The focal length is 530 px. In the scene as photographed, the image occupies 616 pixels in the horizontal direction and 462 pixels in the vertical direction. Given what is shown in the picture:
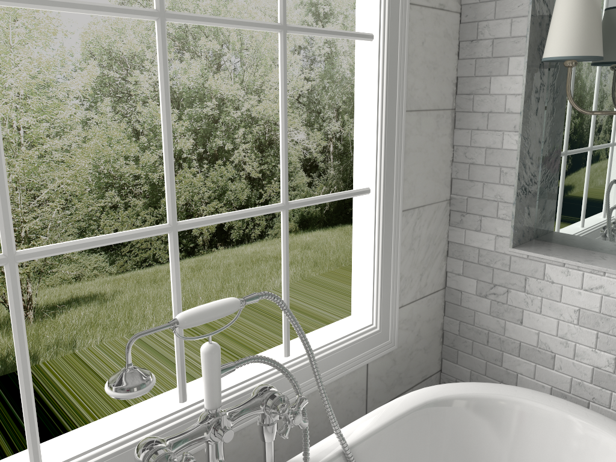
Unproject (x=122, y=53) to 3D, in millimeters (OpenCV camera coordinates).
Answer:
(-2192, -1835, 6295)

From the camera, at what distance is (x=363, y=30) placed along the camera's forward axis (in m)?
1.81

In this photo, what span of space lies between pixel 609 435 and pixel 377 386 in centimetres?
78

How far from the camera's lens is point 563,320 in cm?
193

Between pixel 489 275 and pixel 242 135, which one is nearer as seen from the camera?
pixel 489 275

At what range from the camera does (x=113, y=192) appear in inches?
255

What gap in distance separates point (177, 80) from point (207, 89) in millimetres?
447

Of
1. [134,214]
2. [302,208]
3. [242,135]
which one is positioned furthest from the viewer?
[302,208]

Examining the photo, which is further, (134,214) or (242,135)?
(242,135)

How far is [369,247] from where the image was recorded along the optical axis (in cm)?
193

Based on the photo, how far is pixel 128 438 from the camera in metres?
1.34

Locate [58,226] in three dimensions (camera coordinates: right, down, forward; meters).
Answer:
(-2.85, 0.21, 6.10)

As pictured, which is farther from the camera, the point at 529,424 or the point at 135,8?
the point at 529,424

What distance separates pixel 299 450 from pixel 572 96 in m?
1.60

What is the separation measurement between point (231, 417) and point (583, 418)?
1098mm

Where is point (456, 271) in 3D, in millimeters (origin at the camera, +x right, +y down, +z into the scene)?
(622, 263, 2228)

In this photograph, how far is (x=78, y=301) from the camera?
6392 mm

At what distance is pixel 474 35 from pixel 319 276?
734cm

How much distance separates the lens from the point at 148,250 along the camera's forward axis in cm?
692

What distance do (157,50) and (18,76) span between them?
518cm

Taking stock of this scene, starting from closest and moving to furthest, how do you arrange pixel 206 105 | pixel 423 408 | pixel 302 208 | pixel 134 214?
pixel 423 408
pixel 134 214
pixel 206 105
pixel 302 208

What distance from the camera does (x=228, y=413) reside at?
1.34 m

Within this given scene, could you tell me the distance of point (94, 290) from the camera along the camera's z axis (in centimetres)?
651
